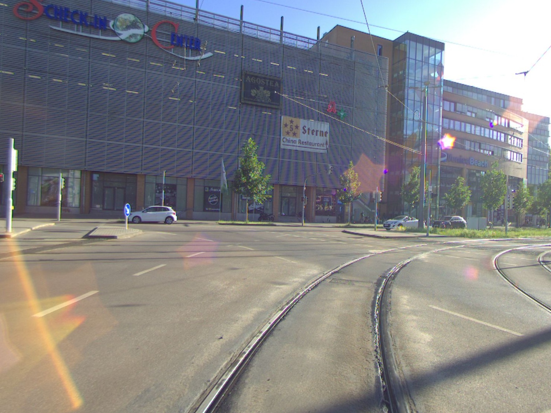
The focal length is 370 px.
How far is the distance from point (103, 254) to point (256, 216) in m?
37.5

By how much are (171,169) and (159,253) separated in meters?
34.1

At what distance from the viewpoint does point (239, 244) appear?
43.3ft

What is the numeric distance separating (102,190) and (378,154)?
40711mm

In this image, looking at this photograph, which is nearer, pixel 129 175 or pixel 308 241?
pixel 308 241

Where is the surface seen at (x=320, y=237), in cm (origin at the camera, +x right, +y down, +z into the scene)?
(235, 154, 1884)

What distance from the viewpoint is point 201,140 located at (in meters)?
43.8

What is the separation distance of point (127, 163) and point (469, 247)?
3531 cm

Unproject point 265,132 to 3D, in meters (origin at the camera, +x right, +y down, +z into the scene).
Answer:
(-1.23, -8.94, 46.27)

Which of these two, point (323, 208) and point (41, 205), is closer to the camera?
point (41, 205)

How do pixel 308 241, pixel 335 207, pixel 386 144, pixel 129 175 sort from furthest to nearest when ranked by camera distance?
pixel 386 144 → pixel 335 207 → pixel 129 175 → pixel 308 241

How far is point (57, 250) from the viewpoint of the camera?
9490mm

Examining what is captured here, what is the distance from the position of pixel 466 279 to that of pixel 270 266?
14.4 feet

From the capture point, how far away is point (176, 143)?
4260 cm

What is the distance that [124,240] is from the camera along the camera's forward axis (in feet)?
41.4

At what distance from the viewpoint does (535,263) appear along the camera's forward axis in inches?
462

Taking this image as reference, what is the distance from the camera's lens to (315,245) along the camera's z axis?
14406 mm

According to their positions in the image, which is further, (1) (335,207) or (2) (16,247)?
(1) (335,207)

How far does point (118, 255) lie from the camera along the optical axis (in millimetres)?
9197

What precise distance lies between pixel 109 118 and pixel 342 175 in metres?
26.0

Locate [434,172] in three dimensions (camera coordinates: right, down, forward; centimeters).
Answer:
(2655, -551, 5957)

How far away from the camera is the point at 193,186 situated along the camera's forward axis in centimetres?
4404

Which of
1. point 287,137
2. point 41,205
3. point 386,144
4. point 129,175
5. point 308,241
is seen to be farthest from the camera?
point 386,144
